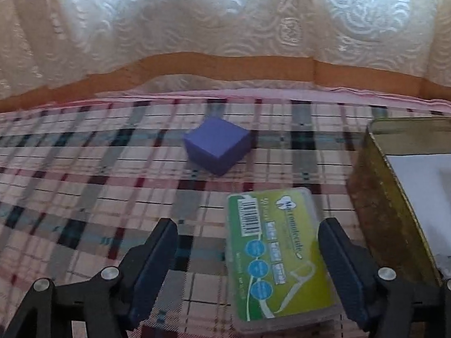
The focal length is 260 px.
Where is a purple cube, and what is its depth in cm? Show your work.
Position in the image: (218, 145)
Edges: (195, 163), (236, 125)
Span in the image = sqrt((236 - 195)^2 + (163 - 125)^2) = 56 px
Physical span ≈ 4.3 cm
Distance = focal length * physical span / span in the image = 260 * 4.3 / 56 = 20.0 cm
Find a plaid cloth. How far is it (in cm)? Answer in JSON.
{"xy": [78, 184], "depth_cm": 18.1}
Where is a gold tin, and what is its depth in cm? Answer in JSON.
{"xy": [380, 193], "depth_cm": 12.4}
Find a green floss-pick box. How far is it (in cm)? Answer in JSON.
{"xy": [279, 261], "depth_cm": 11.1}
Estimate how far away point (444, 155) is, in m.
0.18
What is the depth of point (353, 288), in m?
0.07
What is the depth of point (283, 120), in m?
0.23
